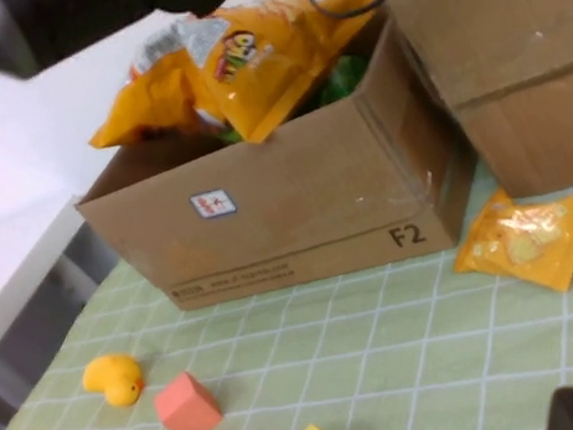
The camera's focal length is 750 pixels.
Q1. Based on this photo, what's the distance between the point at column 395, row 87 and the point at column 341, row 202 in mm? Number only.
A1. 96

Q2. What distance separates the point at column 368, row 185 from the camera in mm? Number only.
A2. 563

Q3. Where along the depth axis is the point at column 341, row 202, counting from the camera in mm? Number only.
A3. 584

